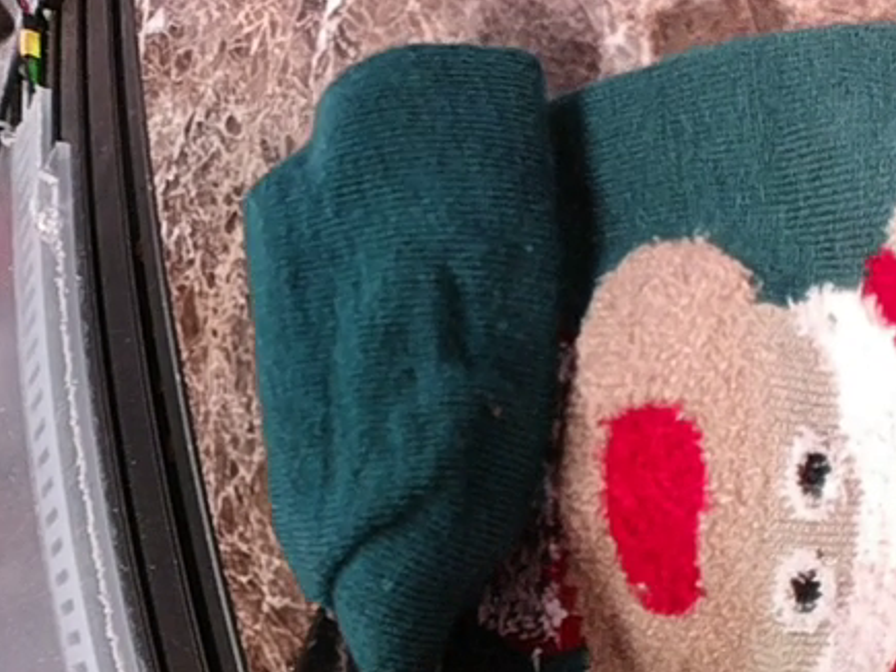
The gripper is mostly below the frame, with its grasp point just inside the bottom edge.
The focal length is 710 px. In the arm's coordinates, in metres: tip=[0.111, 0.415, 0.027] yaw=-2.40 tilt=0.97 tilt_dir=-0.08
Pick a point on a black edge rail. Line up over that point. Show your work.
Black edge rail: pixel (171, 574)
Where the gripper would land: (452, 622)
Offset right in the image ≈ -0.097 m
Offset up in the image ≈ -0.011 m (measured in the arm's xy plane; from this camera angle, the point appears above the landing spot)
Image right, in the arm's axes = (cos(yaw), sin(yaw)) = (cos(-2.40), sin(-2.40)) = (-0.737, -0.675)
Image up, in the arm's axes = (-sin(yaw), cos(yaw)) = (0.675, -0.737)
Move = offset right × image right + offset up × image up = -0.097 × (-0.737, -0.675) + (-0.011) × (0.675, -0.737) = (0.064, 0.074) m
Goal = tip + move = (0.111, 0.415) + (0.064, 0.074) = (0.175, 0.489) m
Length of the move = √(0.064² + 0.074²) = 0.098 m
Lined up to begin with (within 0.02 m)? 0.098 ≥ 0.02, so no
